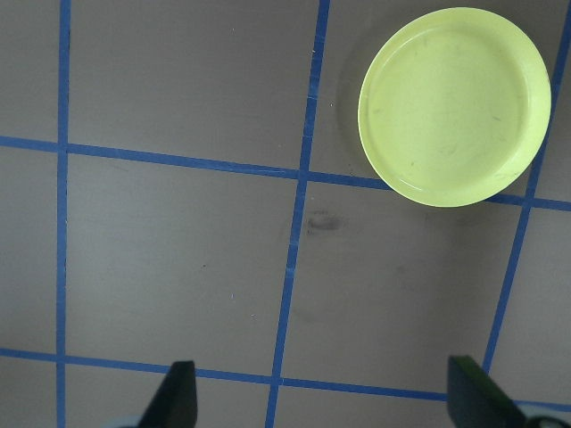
width of the yellow plate at x=454, y=106 in scene:
187 millimetres
the yellow plate at x=454, y=106 depth (from camera):
412 millimetres
